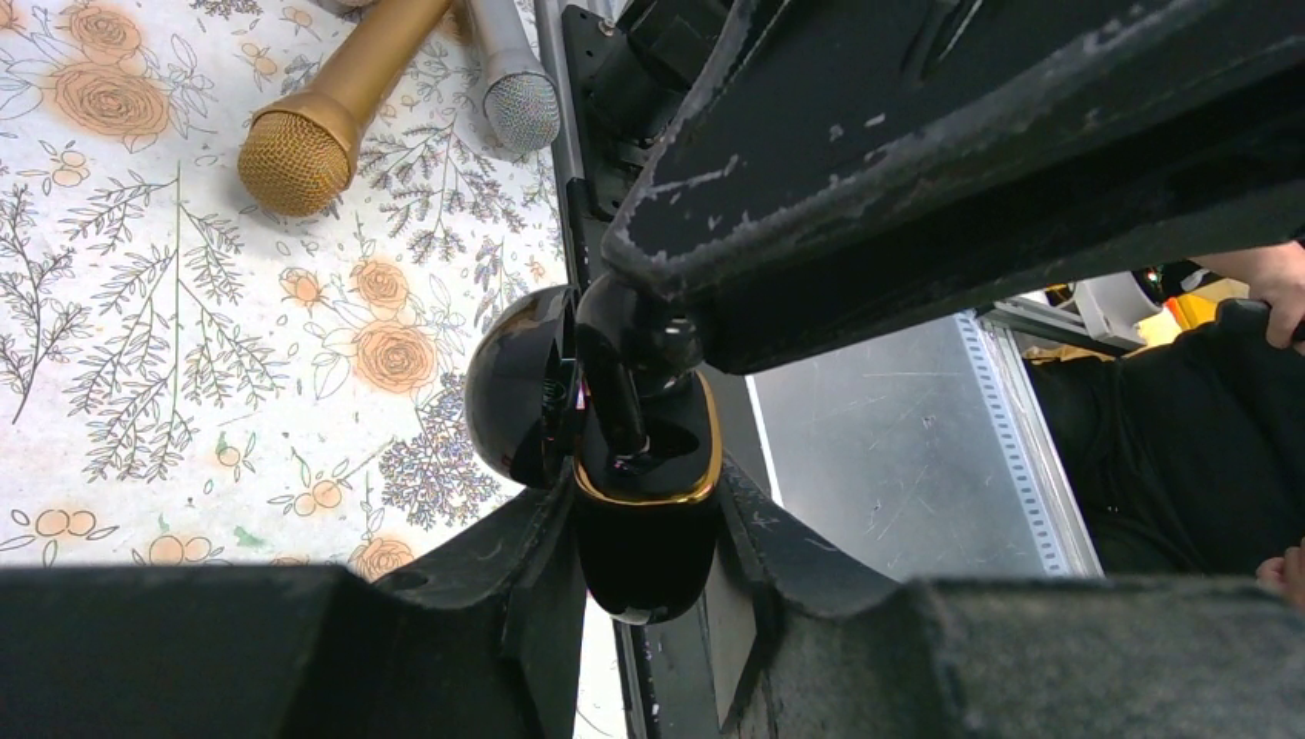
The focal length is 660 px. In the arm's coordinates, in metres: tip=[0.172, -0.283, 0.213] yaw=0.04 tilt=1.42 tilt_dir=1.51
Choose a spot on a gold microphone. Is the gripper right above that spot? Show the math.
Gold microphone: pixel (296, 165)
Spot straight below the gripper: (645, 459)
Error right in the image ~ -0.096 m
Error up in the image ~ 0.176 m
Image right, in the arm's axes = (cos(yaw), sin(yaw)) = (cos(0.04), sin(0.04)) = (0.999, 0.040)
Image up, in the arm's axes = (-sin(yaw), cos(yaw)) = (-0.040, 0.999)
Move = error right * image right + error up * image up = -0.096 * (0.999, 0.040) + 0.176 * (-0.040, 0.999) = (-0.103, 0.172) m
New position = tip + move = (0.172, -0.283) + (-0.103, 0.172) = (0.069, -0.111) m
Distance to move = sqrt((-0.103)**2 + 0.172**2) = 0.200 m
Lined up (within 0.02 m)? 0.200 >= 0.02, so no
